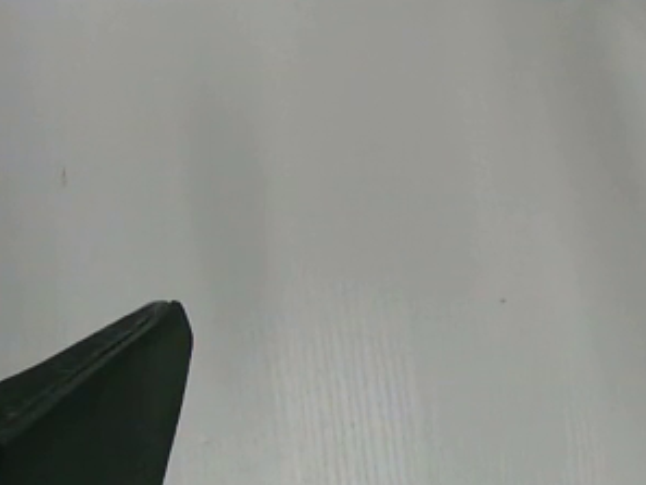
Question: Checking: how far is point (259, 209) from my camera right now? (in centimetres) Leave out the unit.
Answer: 36.6

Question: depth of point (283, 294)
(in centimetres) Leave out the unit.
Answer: 36.6

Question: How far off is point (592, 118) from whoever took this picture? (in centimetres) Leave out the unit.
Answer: 44.0

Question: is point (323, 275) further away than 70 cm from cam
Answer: Nope

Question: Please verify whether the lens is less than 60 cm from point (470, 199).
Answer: Yep

